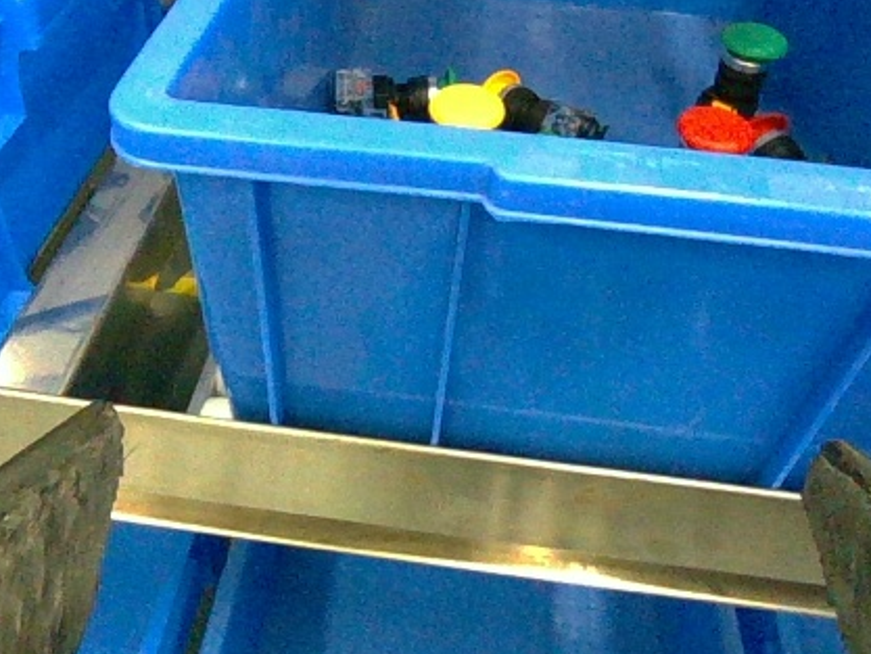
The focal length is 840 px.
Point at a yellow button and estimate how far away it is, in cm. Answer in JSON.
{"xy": [473, 107], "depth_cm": 48.5}
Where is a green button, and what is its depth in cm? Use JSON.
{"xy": [750, 40], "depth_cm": 55.1}
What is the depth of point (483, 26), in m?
0.667
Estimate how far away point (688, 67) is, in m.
0.627
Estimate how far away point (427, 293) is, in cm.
28.8
